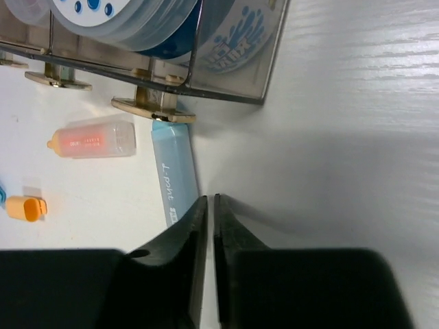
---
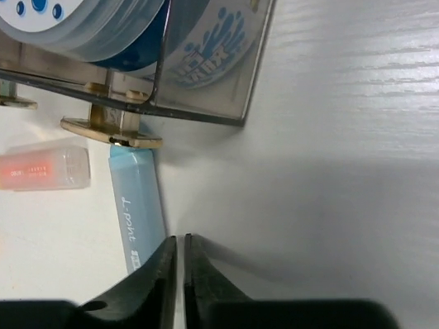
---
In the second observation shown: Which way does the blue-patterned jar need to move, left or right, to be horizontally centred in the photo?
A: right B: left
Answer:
A
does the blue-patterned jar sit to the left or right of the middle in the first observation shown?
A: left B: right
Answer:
A
